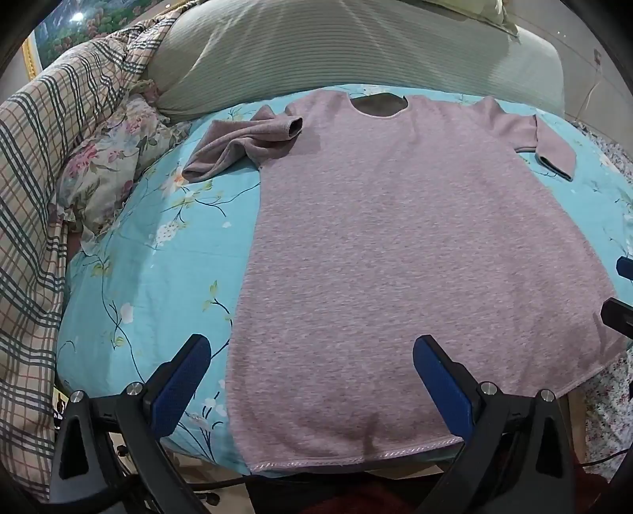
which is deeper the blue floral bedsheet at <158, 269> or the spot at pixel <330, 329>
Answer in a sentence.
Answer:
The blue floral bedsheet at <158, 269> is deeper.
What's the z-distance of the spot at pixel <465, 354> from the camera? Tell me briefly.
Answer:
About 164mm from the camera.
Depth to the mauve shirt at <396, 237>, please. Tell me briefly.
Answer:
246mm.
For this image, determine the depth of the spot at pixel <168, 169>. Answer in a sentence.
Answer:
The depth is 434mm.
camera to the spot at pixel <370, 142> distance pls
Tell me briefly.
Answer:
Depth: 358mm.
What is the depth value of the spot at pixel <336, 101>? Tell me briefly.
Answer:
422mm.
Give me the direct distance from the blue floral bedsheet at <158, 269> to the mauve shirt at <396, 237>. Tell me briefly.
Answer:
Close to 289mm.
